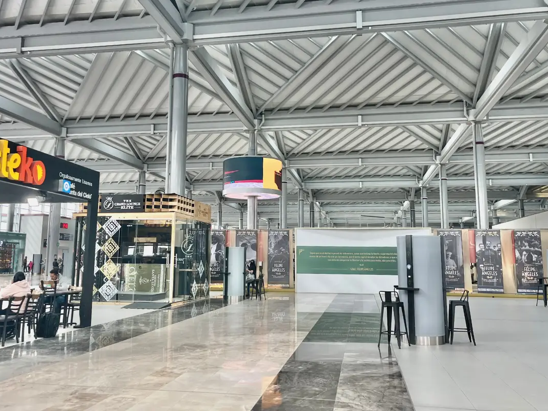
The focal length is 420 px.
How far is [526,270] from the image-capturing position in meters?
15.8

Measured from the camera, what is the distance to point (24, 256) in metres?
32.1

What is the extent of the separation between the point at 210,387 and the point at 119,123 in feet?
60.3

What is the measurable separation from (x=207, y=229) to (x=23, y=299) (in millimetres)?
7838

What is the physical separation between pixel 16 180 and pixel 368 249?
42.2ft

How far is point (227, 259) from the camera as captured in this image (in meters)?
14.2

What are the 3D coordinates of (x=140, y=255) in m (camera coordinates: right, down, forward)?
(-3.78, 1.41, 11.93)

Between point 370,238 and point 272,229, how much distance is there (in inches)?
166

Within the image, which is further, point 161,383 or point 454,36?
point 454,36

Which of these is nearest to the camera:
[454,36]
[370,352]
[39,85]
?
[370,352]

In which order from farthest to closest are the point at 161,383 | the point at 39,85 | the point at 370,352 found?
the point at 39,85 → the point at 370,352 → the point at 161,383

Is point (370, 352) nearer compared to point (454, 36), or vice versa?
point (370, 352)

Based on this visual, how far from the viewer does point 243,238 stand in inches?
707

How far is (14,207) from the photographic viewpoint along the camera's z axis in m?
30.0

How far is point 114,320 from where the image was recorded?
8867 millimetres

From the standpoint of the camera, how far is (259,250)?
58.8 feet

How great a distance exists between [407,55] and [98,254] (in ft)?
41.0

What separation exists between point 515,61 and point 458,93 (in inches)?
151

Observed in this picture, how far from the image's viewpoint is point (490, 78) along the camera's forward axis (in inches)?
628

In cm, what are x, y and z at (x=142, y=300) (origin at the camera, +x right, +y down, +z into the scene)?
(-374, 271, 1196)

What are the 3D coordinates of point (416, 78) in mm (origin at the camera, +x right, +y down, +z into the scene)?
(5728, -5086, 17204)

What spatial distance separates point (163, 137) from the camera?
23286 millimetres

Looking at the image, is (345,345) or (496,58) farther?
(496,58)
